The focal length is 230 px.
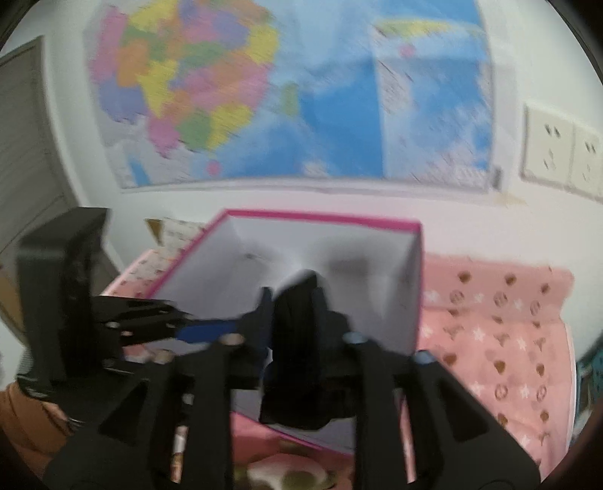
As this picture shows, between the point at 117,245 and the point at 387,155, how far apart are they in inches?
55.56

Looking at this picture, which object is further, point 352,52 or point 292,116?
point 292,116

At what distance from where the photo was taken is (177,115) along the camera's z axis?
1.081 ft

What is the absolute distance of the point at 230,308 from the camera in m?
0.34

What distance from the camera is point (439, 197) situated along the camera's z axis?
23.5cm

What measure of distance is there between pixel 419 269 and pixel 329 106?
19.9cm

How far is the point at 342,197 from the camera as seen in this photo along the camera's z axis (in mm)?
299

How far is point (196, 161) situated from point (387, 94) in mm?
324

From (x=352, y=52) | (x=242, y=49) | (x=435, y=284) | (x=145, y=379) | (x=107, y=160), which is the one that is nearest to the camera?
(x=145, y=379)

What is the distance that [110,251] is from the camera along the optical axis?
3.791ft

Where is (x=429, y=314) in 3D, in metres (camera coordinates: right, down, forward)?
(0.182, 0.105, 0.258)

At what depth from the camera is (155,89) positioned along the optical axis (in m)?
0.31

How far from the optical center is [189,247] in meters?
0.31

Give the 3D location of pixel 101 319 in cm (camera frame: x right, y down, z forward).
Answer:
(-13.4, 5.8, 11.3)

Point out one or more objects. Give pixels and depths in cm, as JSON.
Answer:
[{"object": "colourful map", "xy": [286, 94], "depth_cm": 24.0}]

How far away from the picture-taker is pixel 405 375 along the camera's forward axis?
0.197ft

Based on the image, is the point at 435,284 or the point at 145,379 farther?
the point at 435,284
